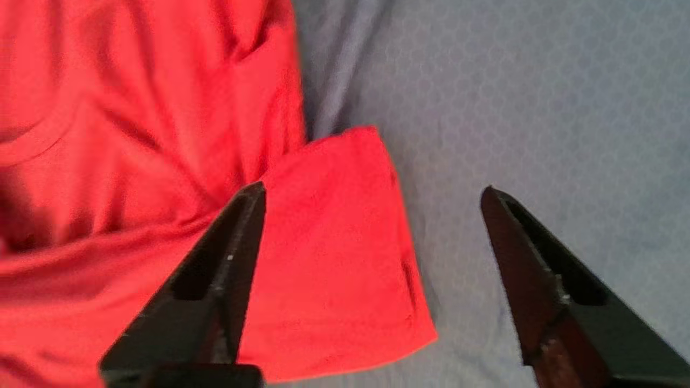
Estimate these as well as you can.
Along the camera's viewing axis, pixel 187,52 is 7.0 inches out.
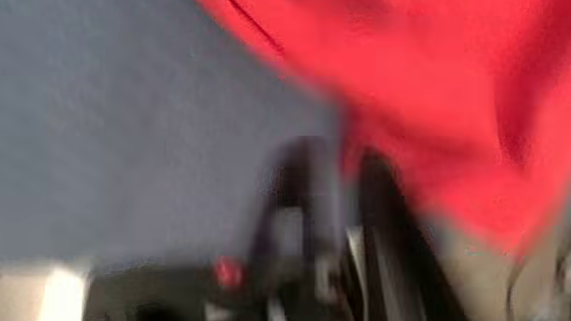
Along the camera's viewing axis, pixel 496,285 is 43.9 inches out.
